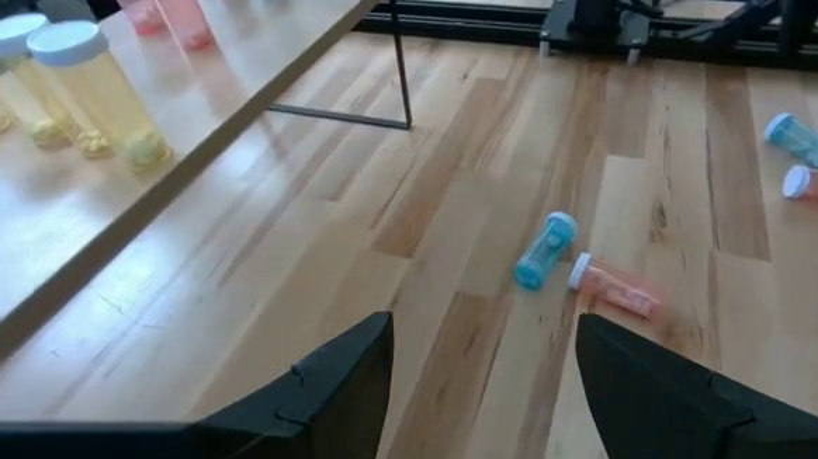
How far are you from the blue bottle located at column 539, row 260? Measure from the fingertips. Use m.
0.235

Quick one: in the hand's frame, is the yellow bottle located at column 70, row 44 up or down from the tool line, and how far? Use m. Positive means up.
0.074

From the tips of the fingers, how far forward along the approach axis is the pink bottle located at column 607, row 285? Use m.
0.197

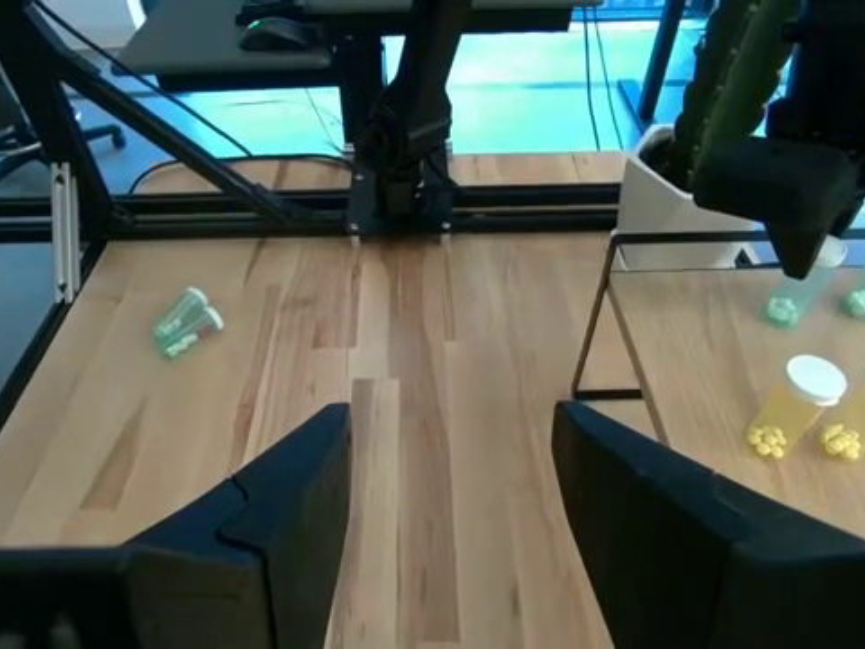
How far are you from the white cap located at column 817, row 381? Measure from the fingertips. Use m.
0.255

